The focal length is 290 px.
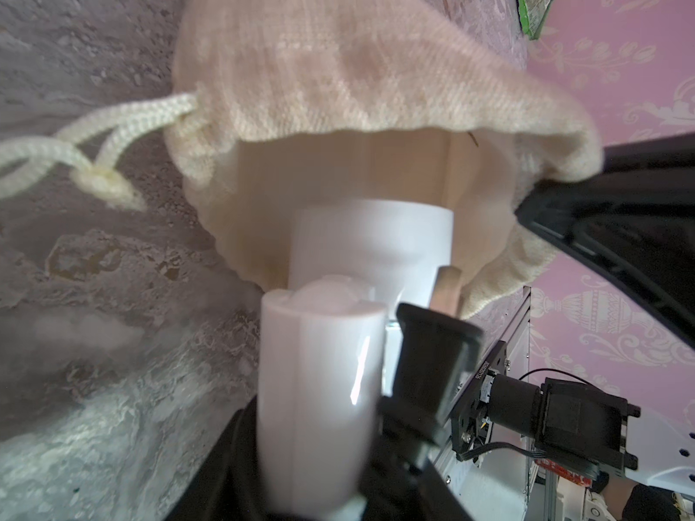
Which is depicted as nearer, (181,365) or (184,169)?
(184,169)

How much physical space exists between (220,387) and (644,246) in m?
0.168

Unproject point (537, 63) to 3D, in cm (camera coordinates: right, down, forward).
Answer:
(34.6, -34.1, 57.4)

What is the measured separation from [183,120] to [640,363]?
815mm

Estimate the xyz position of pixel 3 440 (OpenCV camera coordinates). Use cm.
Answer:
(-11.1, 5.4, 8.3)

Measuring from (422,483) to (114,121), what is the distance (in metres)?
0.100

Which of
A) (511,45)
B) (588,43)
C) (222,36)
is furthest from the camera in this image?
(588,43)

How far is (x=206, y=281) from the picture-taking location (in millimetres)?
131

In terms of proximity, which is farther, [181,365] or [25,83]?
[181,365]

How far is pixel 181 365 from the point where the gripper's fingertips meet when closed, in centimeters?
7.1

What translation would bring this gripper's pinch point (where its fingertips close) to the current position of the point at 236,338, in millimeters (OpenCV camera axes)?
(-47, -12, 50)

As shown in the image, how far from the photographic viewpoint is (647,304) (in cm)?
9.7

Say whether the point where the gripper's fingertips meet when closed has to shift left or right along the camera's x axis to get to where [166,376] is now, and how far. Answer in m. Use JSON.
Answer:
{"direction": "left", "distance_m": 0.069}

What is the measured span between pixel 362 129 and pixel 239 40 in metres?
0.033

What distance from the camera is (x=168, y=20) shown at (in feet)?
0.360

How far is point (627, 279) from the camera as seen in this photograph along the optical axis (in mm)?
96

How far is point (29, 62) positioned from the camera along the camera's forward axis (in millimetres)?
81

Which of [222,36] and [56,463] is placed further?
[56,463]

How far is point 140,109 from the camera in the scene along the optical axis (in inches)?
2.28

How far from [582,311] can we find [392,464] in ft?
2.401

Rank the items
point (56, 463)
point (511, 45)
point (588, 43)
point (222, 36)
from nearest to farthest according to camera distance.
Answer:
1. point (222, 36)
2. point (56, 463)
3. point (511, 45)
4. point (588, 43)

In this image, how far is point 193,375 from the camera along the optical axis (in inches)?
5.08

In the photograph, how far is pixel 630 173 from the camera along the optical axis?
79 mm

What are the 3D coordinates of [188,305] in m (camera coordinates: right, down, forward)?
(-0.072, 0.019, 0.125)

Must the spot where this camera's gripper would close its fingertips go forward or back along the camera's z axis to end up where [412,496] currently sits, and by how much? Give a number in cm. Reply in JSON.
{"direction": "back", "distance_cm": 3.0}

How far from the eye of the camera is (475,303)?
0.121m
